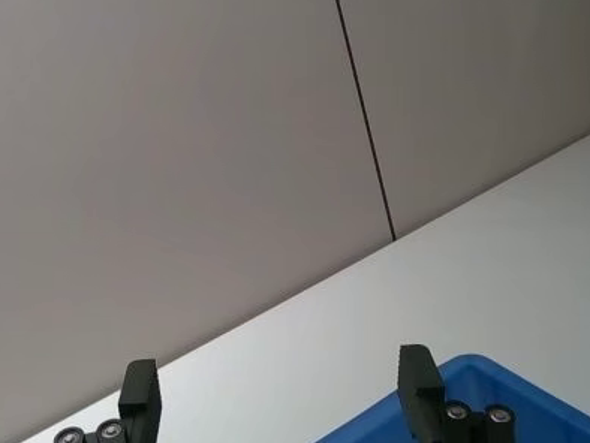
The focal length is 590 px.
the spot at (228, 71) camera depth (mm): 528
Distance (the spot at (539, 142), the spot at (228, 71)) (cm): 43
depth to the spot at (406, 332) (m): 0.51
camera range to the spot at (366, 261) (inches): 25
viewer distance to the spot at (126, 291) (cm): 52
